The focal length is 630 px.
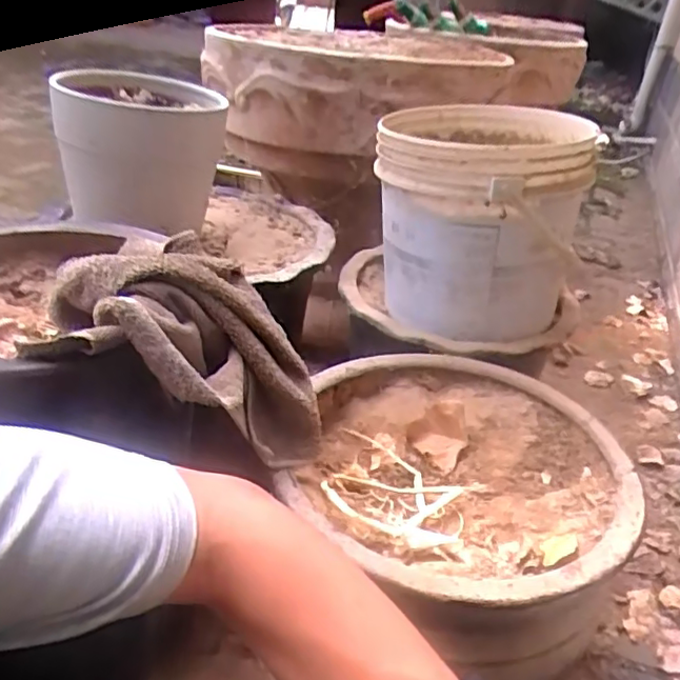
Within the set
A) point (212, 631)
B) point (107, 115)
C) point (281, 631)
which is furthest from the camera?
point (212, 631)

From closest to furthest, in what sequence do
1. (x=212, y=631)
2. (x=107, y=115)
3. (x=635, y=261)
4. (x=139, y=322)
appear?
(x=139, y=322)
(x=107, y=115)
(x=212, y=631)
(x=635, y=261)

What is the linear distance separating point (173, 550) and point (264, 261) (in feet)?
1.848

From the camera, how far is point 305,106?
0.906m

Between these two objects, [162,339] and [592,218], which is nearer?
[162,339]

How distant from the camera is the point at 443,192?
0.640 m

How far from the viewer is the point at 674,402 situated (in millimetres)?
1231

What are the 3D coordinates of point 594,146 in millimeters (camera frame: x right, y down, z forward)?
(262, -199, 653)

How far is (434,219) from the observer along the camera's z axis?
2.159ft

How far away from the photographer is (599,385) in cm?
130.1

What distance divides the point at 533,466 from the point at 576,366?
2.670 feet

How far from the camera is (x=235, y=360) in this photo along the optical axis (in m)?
0.494

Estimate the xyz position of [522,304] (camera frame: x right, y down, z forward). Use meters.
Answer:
(0.210, -0.041, 0.727)

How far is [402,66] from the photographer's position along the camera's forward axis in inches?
30.03

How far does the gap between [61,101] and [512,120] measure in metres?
0.509

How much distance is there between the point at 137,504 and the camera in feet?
0.939

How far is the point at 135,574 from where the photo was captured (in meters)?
0.268

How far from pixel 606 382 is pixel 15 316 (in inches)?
44.16

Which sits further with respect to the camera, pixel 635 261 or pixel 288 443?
pixel 635 261

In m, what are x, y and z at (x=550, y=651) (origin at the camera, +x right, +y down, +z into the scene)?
(0.163, 0.241, 0.490)

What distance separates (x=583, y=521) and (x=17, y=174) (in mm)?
1984

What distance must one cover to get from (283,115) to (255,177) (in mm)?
784
